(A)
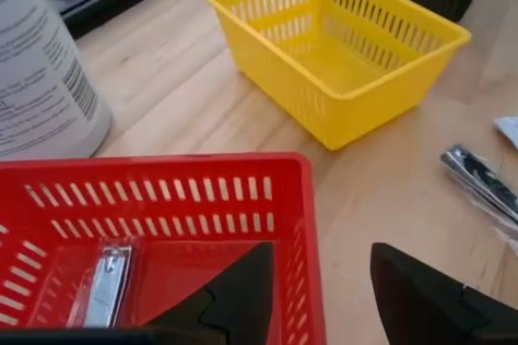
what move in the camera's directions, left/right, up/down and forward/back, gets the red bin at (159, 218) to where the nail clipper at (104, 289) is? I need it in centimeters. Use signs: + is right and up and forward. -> -2.2, -3.3, -1.3
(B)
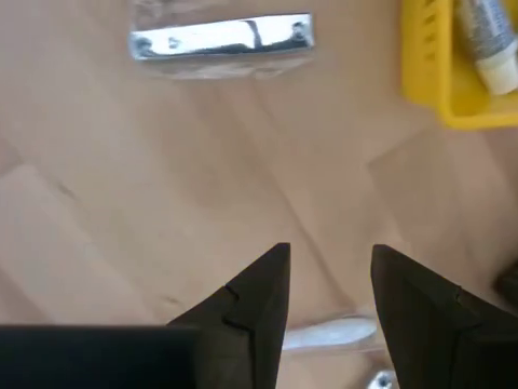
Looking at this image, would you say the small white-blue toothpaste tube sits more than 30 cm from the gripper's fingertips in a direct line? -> No.
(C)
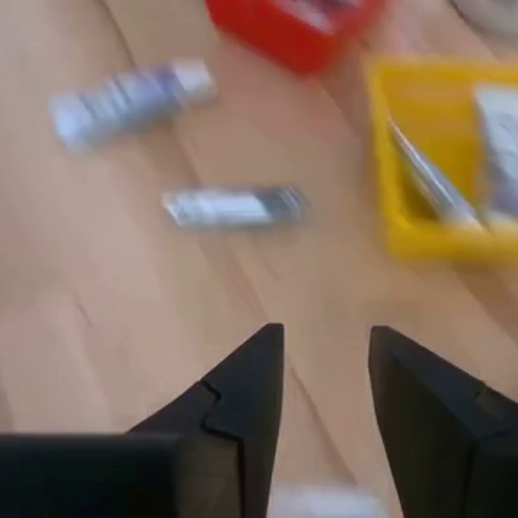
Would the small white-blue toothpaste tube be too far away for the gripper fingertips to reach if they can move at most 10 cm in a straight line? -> Yes.
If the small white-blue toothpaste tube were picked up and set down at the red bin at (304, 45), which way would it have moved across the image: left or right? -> right
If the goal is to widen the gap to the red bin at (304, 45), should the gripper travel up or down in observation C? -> down
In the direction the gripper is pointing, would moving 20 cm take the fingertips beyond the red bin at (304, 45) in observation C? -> No.
